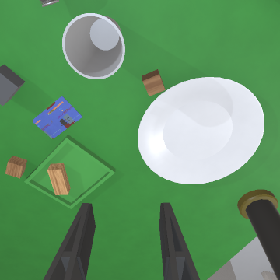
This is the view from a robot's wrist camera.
the card distance (gripper tips) = 37 cm
the tray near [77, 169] L/R of the gripper = left
L/R of the block near [153, 82] w.r.t. gripper = right
